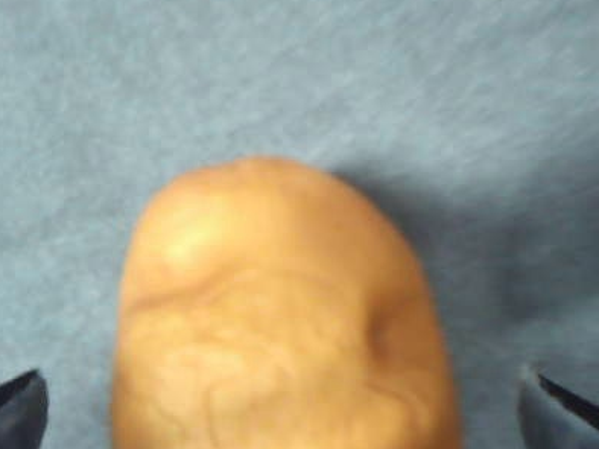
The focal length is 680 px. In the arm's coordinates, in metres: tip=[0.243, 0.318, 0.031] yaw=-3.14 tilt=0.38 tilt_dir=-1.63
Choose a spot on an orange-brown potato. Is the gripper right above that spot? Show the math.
Orange-brown potato: at (283, 379)
Going straight down, the gripper lands at: (294, 387)
Offset right in the picture ≈ -0.003 m
Offset up in the picture ≈ 0.008 m
Picture right, in the arm's axes = (cos(yaw), sin(yaw)) = (cos(-3.14), sin(-3.14)) = (-1.000, -0.002)
Picture up, in the arm's axes = (-sin(yaw), cos(yaw)) = (0.002, -1.000)
Move = offset right * picture right + offset up * picture up = -0.003 * (-1.000, -0.002) + 0.008 * (0.002, -1.000) = (0.003, -0.008) m
Goal = tip + move = (0.243, 0.318) + (0.003, -0.008) = (0.246, 0.310) m
Length of the move = sqrt(0.003^2 + (-0.008)^2) = 0.009 m
Lined up (within 0.02 m)? 0.009 < 0.02, so yes
